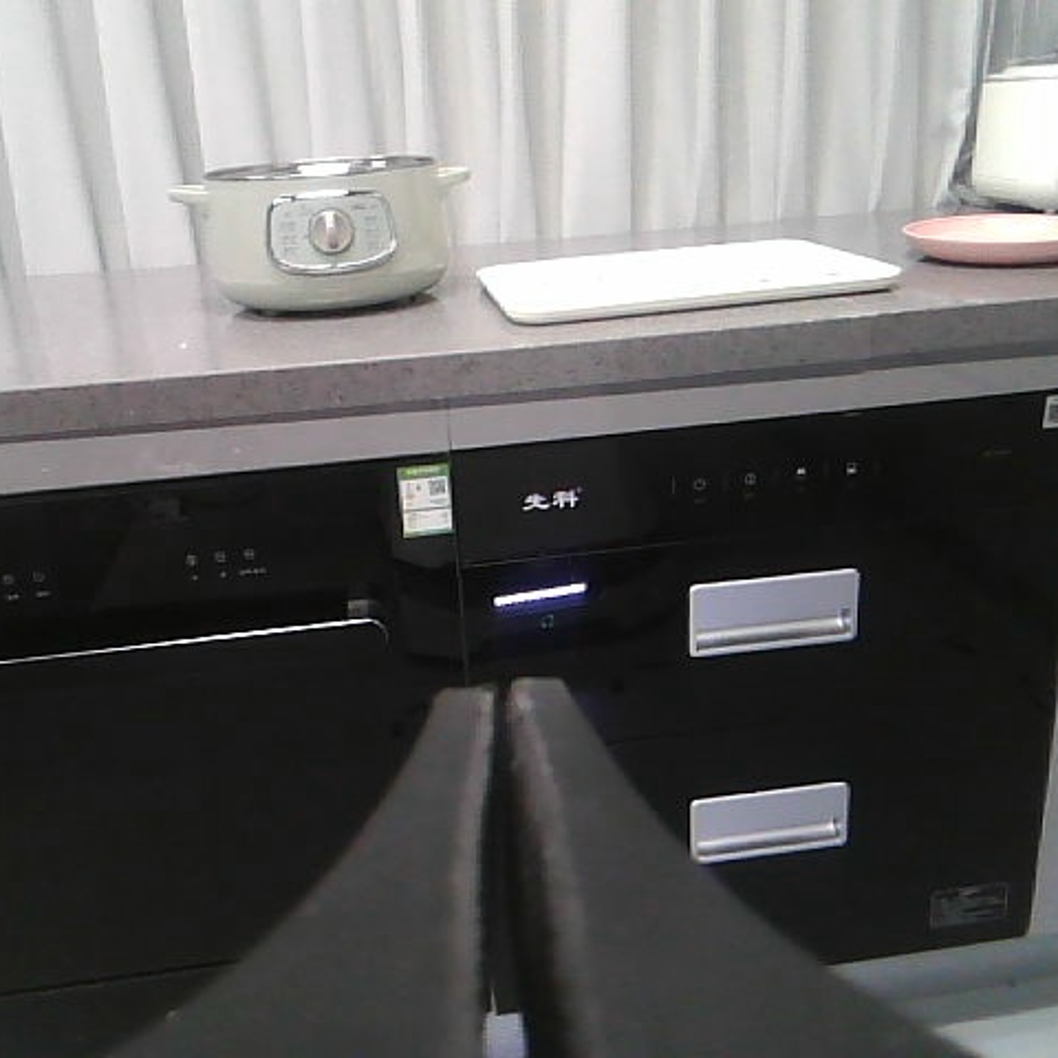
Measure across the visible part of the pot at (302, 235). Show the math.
True size ~ 23.6 cm
Opposite edges: (206, 240), (446, 228)
Size in pixels = sqrt((446 - 206)**2 + (240 - 228)**2) = 240 px
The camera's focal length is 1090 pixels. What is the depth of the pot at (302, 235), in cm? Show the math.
Distance = focal length * true size / size in pixels = 1090 * 23.6 / 240 = 107.2 cm
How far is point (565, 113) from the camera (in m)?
1.454
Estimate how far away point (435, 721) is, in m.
0.108
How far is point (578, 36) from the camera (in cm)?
141.5
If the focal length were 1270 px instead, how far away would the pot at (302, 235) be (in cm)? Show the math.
Distance = focal length * true size / size in pixels = 1270 * 23.6 / 240 = 124.9 cm
